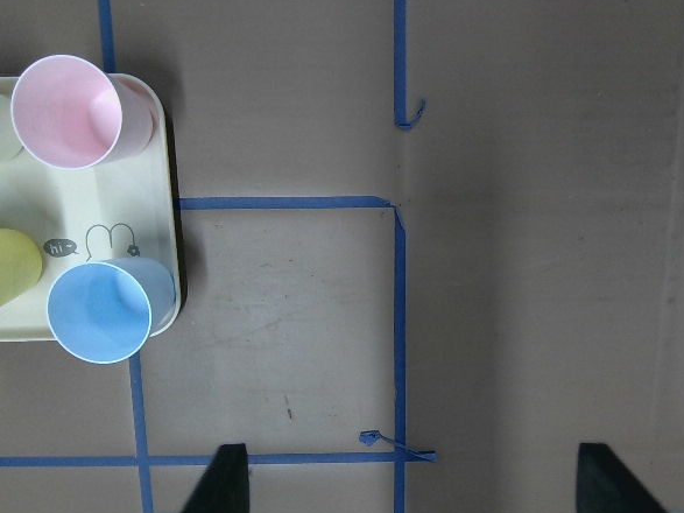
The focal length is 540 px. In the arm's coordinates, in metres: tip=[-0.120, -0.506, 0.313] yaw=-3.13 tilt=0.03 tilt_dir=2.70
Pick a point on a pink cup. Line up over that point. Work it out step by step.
Pink cup: pixel (78, 118)
Going straight down, the gripper lands at: (384, 280)
Error right in the image: about -0.245 m
Error up in the image: about 0.143 m
Image right, in the arm's axes = (cos(yaw), sin(yaw)) = (cos(-3.13), sin(-3.13)) = (-1.000, -0.012)
Image up, in the arm's axes = (-sin(yaw), cos(yaw)) = (0.012, -1.000)
Move = error right * image right + error up * image up = -0.245 * (-1.000, -0.012) + 0.143 * (0.012, -1.000) = (0.247, -0.140) m
Goal = tip + move = (-0.120, -0.506) + (0.247, -0.140) = (0.127, -0.646) m
Distance to move = sqrt(0.247^2 + (-0.140)^2) = 0.284 m
Already lined up (within 0.02 m)? 0.284 >= 0.02, so no
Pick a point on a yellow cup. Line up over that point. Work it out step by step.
Yellow cup: pixel (19, 251)
Going straight down, the gripper lands at: (384, 280)
Error right in the image: about -0.299 m
Error up in the image: about 0.037 m
Image right, in the arm's axes = (cos(yaw), sin(yaw)) = (cos(-3.13), sin(-3.13)) = (-1.000, -0.012)
Image up, in the arm's axes = (-sin(yaw), cos(yaw)) = (0.012, -1.000)
Move = error right * image right + error up * image up = -0.299 * (-1.000, -0.012) + 0.037 * (0.012, -1.000) = (0.299, -0.033) m
Goal = tip + move = (-0.120, -0.506) + (0.299, -0.033) = (0.179, -0.539) m
Distance to move = sqrt(0.299^2 + (-0.033)^2) = 0.301 m
Already lined up (within 0.02 m)? 0.301 >= 0.02, so no
